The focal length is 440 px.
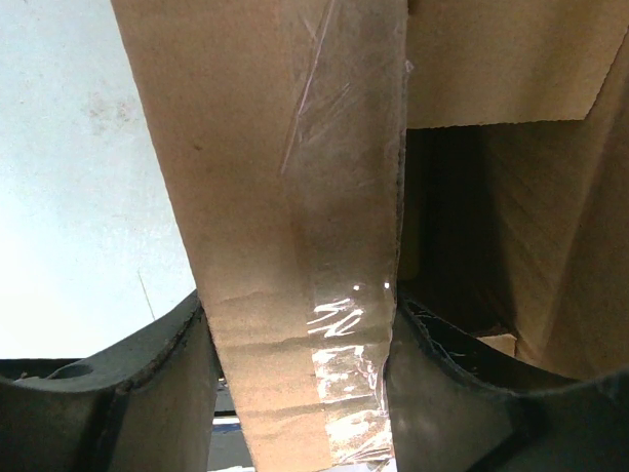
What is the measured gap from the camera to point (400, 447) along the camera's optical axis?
0.115 meters

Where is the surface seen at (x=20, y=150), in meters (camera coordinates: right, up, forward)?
(-0.136, 0.040, 0.201)

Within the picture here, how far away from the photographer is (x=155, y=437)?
0.076 meters

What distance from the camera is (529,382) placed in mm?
66

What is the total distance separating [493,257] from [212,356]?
0.110 meters

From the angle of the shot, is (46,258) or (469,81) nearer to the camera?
(469,81)

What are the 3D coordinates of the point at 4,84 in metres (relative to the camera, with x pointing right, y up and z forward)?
(-0.132, 0.064, 0.185)

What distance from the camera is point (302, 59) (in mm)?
75

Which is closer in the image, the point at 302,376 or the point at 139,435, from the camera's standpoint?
the point at 139,435

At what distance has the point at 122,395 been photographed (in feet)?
0.208

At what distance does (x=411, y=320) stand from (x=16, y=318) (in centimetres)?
24.6

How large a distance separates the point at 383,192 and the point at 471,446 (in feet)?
0.161

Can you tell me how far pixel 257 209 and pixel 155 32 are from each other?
3.7 cm

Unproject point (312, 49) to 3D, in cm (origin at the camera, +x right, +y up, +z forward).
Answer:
(0.0, 3.2, 7.4)

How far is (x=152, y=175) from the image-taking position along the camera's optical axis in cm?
22.6

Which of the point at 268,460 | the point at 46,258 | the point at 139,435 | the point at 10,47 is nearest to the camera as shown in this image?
the point at 139,435

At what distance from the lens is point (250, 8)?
0.070m

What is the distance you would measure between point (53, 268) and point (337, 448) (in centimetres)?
18.6

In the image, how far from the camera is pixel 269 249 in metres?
0.097

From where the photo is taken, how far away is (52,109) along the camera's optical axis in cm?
19.6

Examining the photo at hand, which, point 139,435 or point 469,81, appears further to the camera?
point 469,81

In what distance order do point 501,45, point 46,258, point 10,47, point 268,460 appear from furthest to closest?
point 46,258
point 10,47
point 268,460
point 501,45
